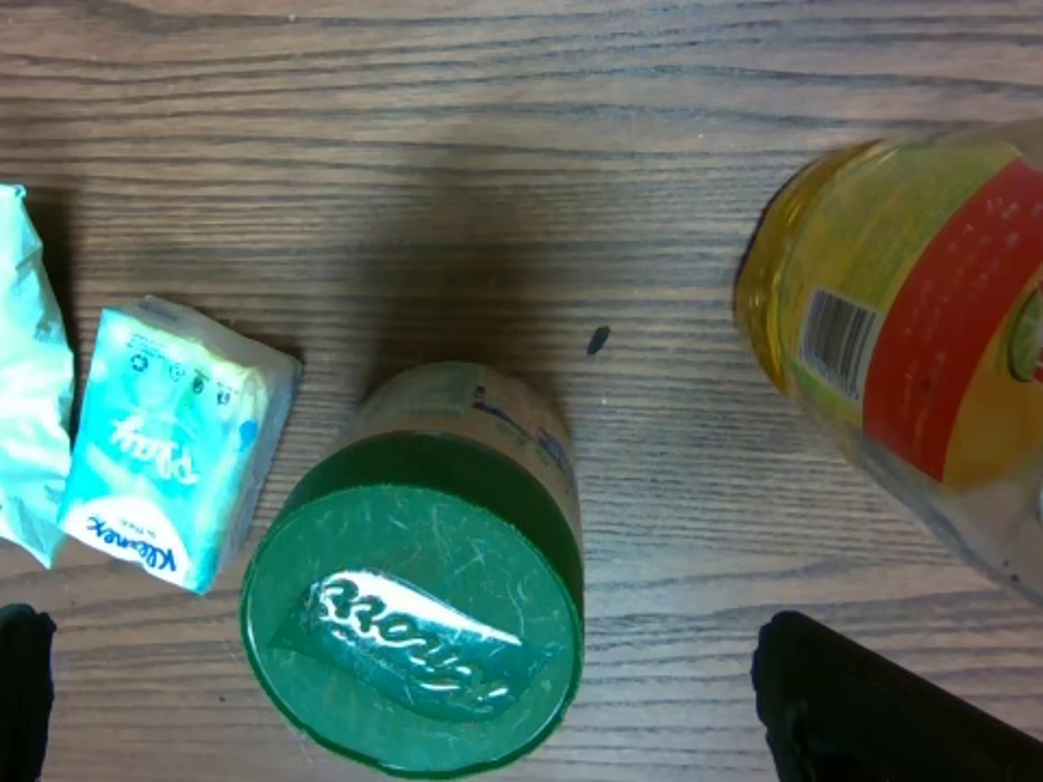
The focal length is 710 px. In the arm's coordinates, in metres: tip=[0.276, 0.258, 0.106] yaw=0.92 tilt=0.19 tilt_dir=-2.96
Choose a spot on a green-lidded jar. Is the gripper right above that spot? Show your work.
Green-lidded jar: at (413, 628)
Where the gripper would land: (443, 542)
Error right in the picture ≈ -0.005 m
Error up in the picture ≈ -0.018 m
Picture right, in the arm's axes = (cos(yaw), sin(yaw)) = (cos(0.92), sin(0.92)) = (0.606, 0.796)
Picture up, in the arm's axes = (-sin(yaw), cos(yaw)) = (-0.796, 0.606)
Move = error right × picture right + error up × picture up = -0.005 × (0.606, 0.796) + (-0.018) × (-0.796, 0.606) = (0.011, -0.015) m
Goal = tip + move = (0.276, 0.258) + (0.011, -0.015) = (0.287, 0.243) m
Distance to move = √(0.011² + (-0.015)²) = 0.019 m
Lined up (within 0.02 m)? 0.019 < 0.02, so yes
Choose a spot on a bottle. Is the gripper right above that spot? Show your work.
Bottle: at (931, 281)
Where the gripper would land: (443, 542)
Error right in the picture ≈ 0.070 m
Error up in the picture ≈ 0.047 m
Picture right, in the arm's axes = (cos(yaw), sin(yaw)) = (cos(0.92), sin(0.92)) = (0.606, 0.796)
Picture up, in the arm's axes = (-sin(yaw), cos(yaw)) = (-0.796, 0.606)
Move = error right × picture right + error up × picture up = 0.070 × (0.606, 0.796) + 0.047 × (-0.796, 0.606) = (0.005, 0.084) m
Goal = tip + move = (0.276, 0.258) + (0.005, 0.084) = (0.281, 0.342) m
Distance to move = √(0.005² + 0.084²) = 0.084 m
Lined up (within 0.02 m)? 0.084 ≥ 0.02, so no
